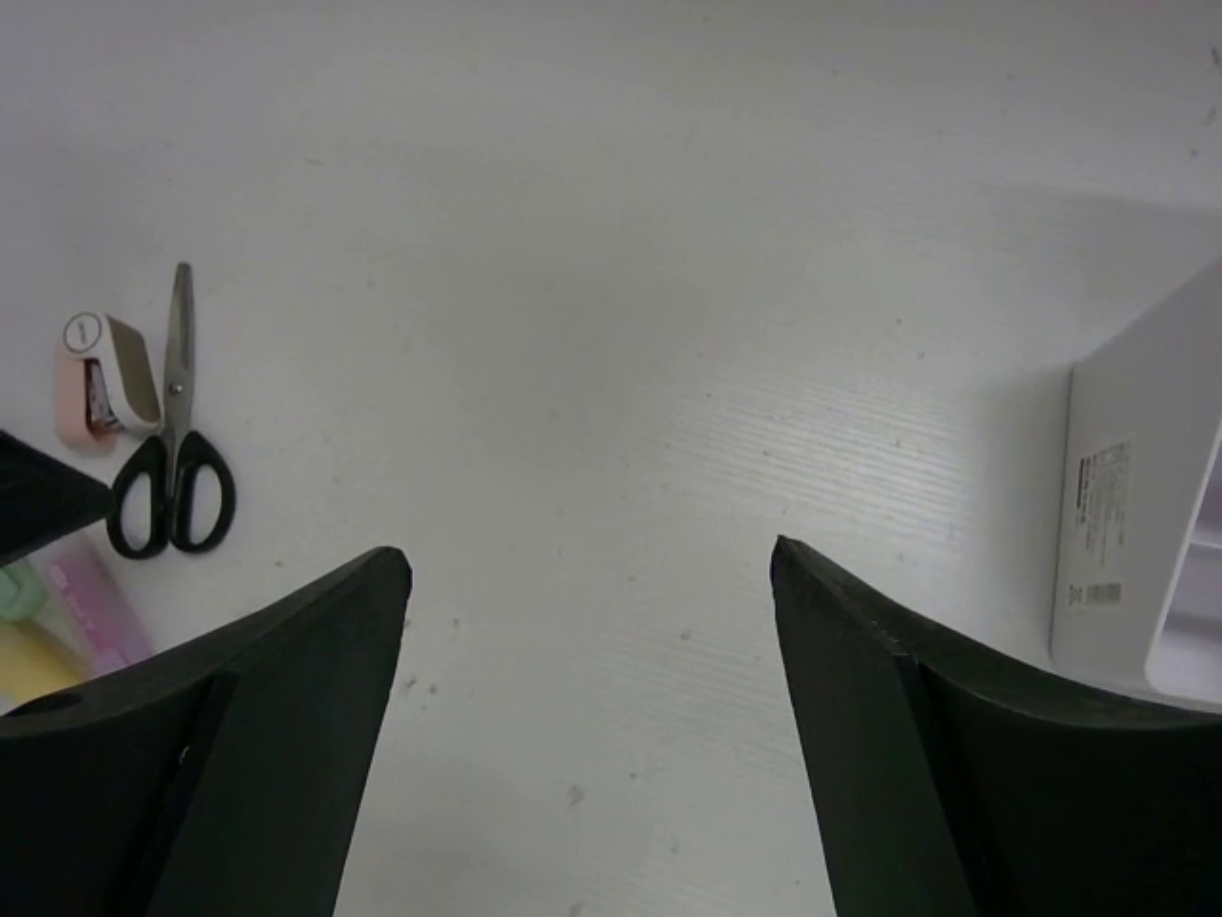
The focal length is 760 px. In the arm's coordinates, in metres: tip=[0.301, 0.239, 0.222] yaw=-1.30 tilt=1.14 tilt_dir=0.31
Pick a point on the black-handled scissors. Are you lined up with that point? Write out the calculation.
Black-handled scissors: at (172, 457)
Spot straight below the gripper: (651, 622)
Gap right in the picture ≈ -0.234 m
Gap up in the picture ≈ 0.084 m
Picture right, in the arm's axes = (cos(yaw), sin(yaw)) = (cos(-1.30), sin(-1.30)) = (0.267, -0.964)
Picture up, in the arm's axes = (-sin(yaw), cos(yaw)) = (0.964, 0.267)
Move = gap right × picture right + gap up × picture up = -0.234 × (0.267, -0.964) + 0.084 × (0.964, 0.267) = (0.018, 0.248) m
Goal = tip + move = (0.301, 0.239) + (0.018, 0.248) = (0.319, 0.487) m
Distance to move = √(0.018² + 0.248²) = 0.249 m
Lined up (within 0.02 m)? 0.249 ≥ 0.02, so no
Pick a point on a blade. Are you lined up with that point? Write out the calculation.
Blade: at (180, 342)
Spot straight below the gripper: (651, 622)
Gap right in the picture ≈ -0.237 m
Gap up in the picture ≈ 0.144 m
Picture right, in the arm's axes = (cos(yaw), sin(yaw)) = (cos(-1.30), sin(-1.30)) = (0.267, -0.964)
Picture up, in the arm's axes = (-sin(yaw), cos(yaw)) = (0.964, 0.267)
Move = gap right × picture right + gap up × picture up = -0.237 × (0.267, -0.964) + 0.144 × (0.964, 0.267) = (0.076, 0.267) m
Goal = tip + move = (0.301, 0.239) + (0.076, 0.267) = (0.377, 0.506) m
Distance to move = √(0.076² + 0.267²) = 0.278 m
Lined up (within 0.02 m)? 0.278 ≥ 0.02, so no
